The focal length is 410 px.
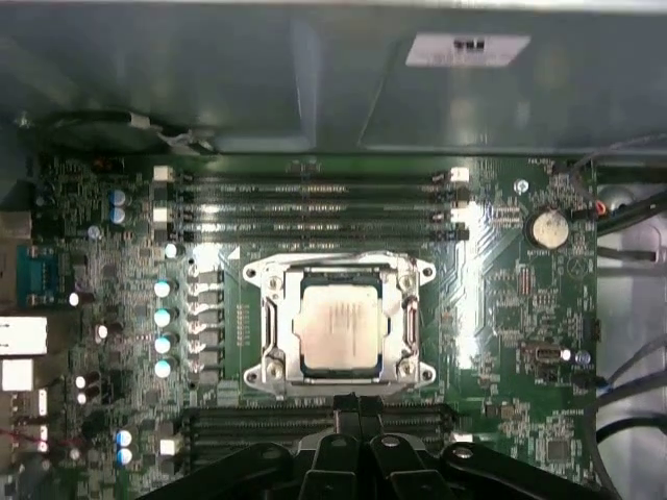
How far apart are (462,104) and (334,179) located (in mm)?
85

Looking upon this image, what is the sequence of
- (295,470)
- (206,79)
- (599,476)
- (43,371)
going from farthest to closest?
(599,476) → (43,371) → (206,79) → (295,470)

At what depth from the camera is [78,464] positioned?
0.220 m

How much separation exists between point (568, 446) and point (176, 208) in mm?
251

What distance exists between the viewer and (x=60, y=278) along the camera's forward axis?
8.61 inches

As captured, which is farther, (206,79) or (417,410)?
(417,410)

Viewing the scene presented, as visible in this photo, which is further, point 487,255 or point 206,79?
point 487,255

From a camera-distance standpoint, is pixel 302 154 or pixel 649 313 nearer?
pixel 302 154

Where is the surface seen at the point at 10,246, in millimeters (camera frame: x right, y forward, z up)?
(-160, 203, 4)

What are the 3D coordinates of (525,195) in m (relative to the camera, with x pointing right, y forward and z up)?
(0.107, 0.229, 0.033)

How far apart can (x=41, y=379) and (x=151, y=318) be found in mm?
56

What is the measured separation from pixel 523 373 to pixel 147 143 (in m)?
0.235

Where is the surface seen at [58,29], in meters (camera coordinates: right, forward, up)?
(-0.072, 0.108, 0.060)

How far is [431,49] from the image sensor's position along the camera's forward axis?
0.113m

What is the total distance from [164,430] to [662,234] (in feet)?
1.001

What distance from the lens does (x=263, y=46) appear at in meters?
0.115

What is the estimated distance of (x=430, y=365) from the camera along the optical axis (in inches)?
8.95

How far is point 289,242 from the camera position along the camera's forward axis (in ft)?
0.731

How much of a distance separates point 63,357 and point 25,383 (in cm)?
2.4

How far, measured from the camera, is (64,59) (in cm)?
12.4

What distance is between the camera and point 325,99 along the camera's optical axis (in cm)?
15.1

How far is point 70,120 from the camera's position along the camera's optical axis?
6.28 inches

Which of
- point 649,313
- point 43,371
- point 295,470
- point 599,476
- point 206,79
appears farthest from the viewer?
point 649,313
